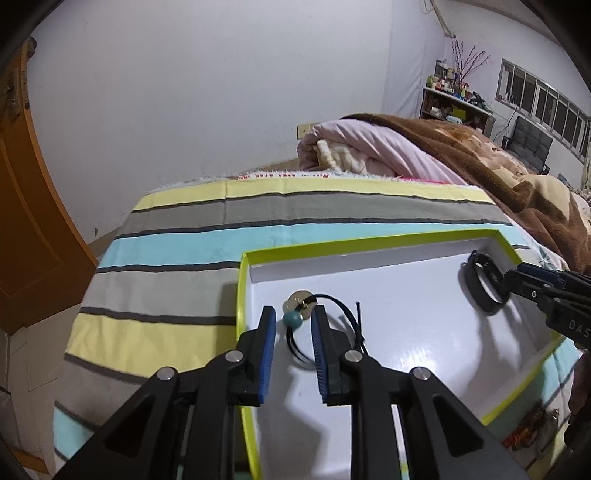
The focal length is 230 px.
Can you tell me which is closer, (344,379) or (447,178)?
(344,379)

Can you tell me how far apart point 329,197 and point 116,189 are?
1057 mm

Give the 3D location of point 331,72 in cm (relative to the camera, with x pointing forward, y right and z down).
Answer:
(100.6, 23.1, -106.7)

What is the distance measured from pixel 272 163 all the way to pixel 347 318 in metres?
1.242

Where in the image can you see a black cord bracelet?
(292,318)

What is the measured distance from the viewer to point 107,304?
0.152 metres

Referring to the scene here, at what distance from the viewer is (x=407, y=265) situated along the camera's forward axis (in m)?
0.185

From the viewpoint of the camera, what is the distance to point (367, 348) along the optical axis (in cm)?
13.6

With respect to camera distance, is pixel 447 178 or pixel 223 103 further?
pixel 223 103

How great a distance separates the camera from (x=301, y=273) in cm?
17.3

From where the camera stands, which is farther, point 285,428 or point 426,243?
point 426,243

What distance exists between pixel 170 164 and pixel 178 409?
1.117 metres

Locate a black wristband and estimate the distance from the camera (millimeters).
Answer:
(471,284), 159 millimeters

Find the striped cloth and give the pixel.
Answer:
[177,259]

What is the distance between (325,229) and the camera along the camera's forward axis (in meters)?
0.219

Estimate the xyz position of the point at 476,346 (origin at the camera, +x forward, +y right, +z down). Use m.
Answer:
(0.127, 0.150, 0.075)

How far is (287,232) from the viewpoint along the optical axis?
0.216 meters

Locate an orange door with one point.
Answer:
(33,222)

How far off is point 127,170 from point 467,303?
119.3 cm

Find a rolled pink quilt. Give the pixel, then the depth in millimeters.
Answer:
[369, 148], 469 millimeters

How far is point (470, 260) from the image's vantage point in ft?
0.559

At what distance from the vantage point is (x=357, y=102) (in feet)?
4.122
